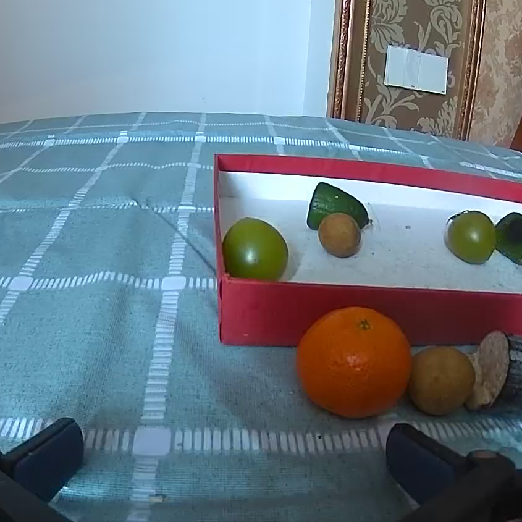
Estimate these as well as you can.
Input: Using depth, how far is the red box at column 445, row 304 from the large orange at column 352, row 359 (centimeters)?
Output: About 6.9 cm apart.
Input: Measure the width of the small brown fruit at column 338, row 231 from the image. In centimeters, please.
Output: Roughly 2.5 cm.
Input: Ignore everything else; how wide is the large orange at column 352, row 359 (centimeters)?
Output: Close to 4.3 cm.
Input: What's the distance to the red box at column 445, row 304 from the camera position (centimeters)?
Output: Around 19.4 cm.
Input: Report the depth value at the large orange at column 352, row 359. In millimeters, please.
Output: 156 mm or so.
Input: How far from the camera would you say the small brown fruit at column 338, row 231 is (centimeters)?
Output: 25.9 cm, roughly.
